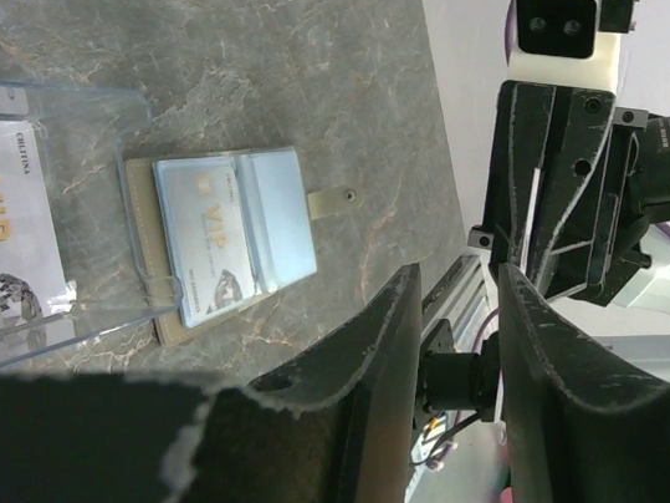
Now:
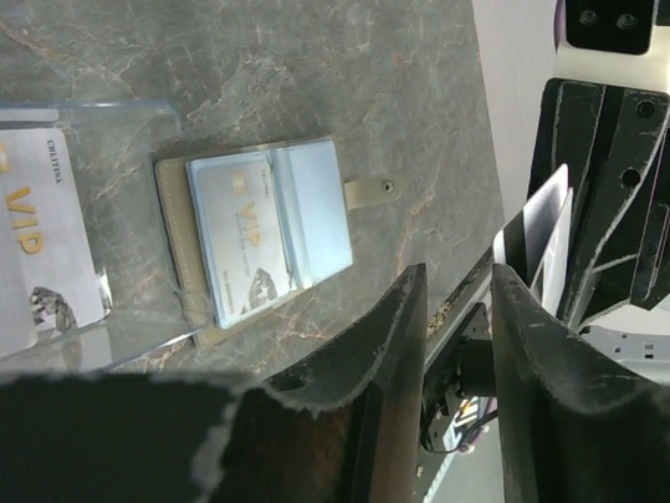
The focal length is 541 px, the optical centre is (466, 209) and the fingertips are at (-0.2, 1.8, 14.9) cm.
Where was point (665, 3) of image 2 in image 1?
[606, 10]
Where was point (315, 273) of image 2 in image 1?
[279, 278]
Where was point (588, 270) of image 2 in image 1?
[547, 251]
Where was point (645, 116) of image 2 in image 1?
[593, 111]
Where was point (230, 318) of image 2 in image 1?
[196, 316]
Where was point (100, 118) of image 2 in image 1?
[68, 112]
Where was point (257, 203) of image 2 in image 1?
[222, 206]
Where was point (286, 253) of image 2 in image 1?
[251, 257]
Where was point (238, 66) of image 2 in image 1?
[202, 76]
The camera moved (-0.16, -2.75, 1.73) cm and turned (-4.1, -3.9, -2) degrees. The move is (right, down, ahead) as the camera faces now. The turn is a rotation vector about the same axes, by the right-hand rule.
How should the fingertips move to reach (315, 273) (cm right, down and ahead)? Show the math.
Match in image 1: (279, 278)
Lens distortion: small
Corrected for the turn = (279, 278) rotated by (4.1, 3.9, 2) degrees = (319, 232)
Parallax in y = 232 - 273 = -41 px
Pixels from centre = 232 - 209 = 23 px
Depth = (focal length · move down - pixels from centre · move ahead) / parallax = (541 · (-2.75) - 23 · 1.73) / (-41) = (-1487.75 - 39.79) / (-41) = -1527.54 / (-41) = 37.3 cm
Right of the camera = (x - centre x) · depth / focal length = (315 - 466) · 37.3 / 541 = -10.4 cm
Down from the camera = (y - centre y) · depth / focal length = (273 - 209) · 37.3 / 541 = 4.4 cm
Offset = (right, down, depth) - fingertips = (-10.4, 4.4, 37.3) - (-0.2, 1.8, 14.9) = (-10.2, 2.6, 22.4) cm
Would closing now pinch that exact spot? no
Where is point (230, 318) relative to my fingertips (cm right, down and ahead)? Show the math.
Match in image 1: (196, 316)
Lens distortion: small
Corrected for the turn = (196, 316) rotated by (4.1, 3.9, 2) degrees = (240, 265)
Parallax in y = 265 - 318 = -53 px
Pixels from centre = 265 - 209 = 56 px
Depth = (focal length · move down - pixels from centre · move ahead) / parallax = (541 · (-2.75) - 56 · 1.73) / (-53) = (-1487.75 - 96.88) / (-53) = -1584.63 / (-53) = 29.9 cm
Right of the camera = (x - centre x) · depth / focal length = (230 - 466) · 29.9 / 541 = -13.0 cm
Down from the camera = (y - centre y) · depth / focal length = (318 - 209) · 29.9 / 541 = 6.0 cm
Offset = (right, down, depth) - fingertips = (-13.0, 6.0, 29.9) - (-0.2, 1.8, 14.9) = (-12.8, 4.2, 15.0) cm
Would closing now pinch that exact spot? no
